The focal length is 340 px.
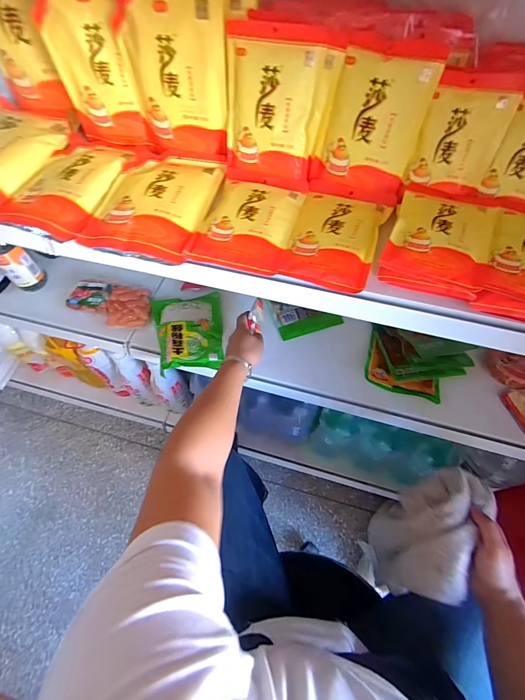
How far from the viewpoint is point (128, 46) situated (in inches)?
16.78

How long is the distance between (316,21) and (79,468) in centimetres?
120.8

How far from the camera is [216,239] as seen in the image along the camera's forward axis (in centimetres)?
42.1

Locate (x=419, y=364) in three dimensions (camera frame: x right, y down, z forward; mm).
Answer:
(293, 28, 636)

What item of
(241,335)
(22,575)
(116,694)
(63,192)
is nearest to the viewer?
(116,694)

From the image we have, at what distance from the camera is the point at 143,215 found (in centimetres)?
42.9

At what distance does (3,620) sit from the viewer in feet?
3.014

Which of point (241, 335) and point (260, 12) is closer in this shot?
point (260, 12)

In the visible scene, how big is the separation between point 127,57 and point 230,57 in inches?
5.48

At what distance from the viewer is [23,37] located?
1.654ft

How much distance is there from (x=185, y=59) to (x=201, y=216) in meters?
0.184

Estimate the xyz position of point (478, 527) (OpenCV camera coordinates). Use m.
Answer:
(0.298, 0.245, 0.469)

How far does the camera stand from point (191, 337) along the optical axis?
2.297ft

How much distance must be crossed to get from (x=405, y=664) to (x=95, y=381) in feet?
3.115

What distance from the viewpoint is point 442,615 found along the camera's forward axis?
1.613 feet

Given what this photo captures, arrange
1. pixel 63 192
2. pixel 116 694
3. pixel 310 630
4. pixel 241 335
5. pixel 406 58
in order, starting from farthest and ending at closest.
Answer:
pixel 241 335 > pixel 63 192 > pixel 310 630 > pixel 406 58 > pixel 116 694

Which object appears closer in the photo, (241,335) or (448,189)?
(448,189)

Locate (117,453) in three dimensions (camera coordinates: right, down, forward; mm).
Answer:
(-474, 338, 1110)

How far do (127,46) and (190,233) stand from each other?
0.247 meters

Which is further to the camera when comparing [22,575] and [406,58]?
[22,575]

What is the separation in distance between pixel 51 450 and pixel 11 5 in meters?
1.083

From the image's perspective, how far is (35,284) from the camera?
774mm

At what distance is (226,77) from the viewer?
430mm
